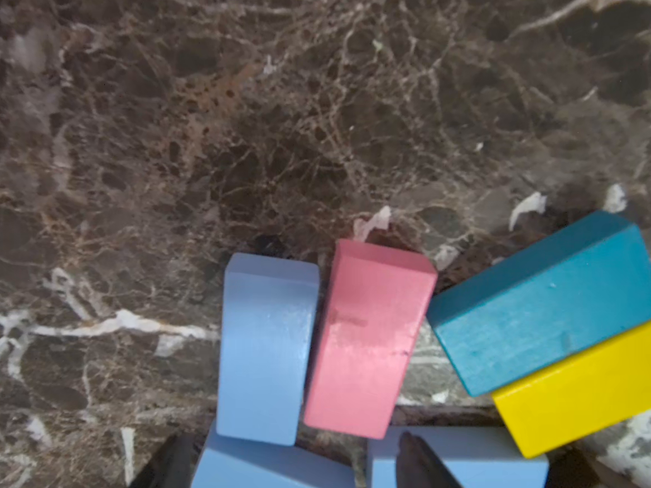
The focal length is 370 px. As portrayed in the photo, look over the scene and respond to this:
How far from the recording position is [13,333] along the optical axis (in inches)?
5.21

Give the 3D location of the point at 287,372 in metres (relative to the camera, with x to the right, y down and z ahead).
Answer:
(-0.013, 0.040, 0.123)

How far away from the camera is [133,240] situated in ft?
0.399

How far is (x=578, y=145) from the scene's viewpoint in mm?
115

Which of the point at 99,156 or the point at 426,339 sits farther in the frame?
the point at 426,339

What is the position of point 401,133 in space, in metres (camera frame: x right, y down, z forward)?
(0.022, -0.031, 0.112)

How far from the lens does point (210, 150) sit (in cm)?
11.2

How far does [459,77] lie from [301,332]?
83 millimetres

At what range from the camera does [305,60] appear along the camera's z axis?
10.5 cm

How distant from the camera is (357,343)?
0.119 meters

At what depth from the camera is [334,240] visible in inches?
4.85

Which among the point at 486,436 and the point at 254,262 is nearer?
the point at 254,262

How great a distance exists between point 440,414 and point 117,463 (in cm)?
13.6

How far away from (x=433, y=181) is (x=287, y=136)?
0.046 m

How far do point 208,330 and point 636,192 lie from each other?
0.468ft

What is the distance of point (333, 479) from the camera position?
0.477ft

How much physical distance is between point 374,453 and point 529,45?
0.430 ft

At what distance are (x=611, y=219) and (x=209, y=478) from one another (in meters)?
0.155

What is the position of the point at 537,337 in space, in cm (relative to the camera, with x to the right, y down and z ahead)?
(6.3, 2.6, 11.9)

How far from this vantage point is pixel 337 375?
12.3 centimetres

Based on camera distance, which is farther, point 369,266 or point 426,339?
point 426,339
